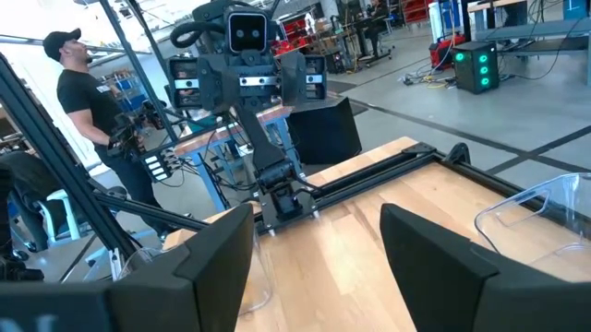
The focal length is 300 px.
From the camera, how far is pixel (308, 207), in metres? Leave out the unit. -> 0.670
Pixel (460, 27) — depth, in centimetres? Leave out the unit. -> 394.7
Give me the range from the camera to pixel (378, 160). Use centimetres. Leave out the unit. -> 77.6
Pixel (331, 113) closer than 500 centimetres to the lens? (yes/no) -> Yes.
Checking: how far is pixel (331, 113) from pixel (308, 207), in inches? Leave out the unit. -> 75.2
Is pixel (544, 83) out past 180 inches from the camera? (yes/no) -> No.
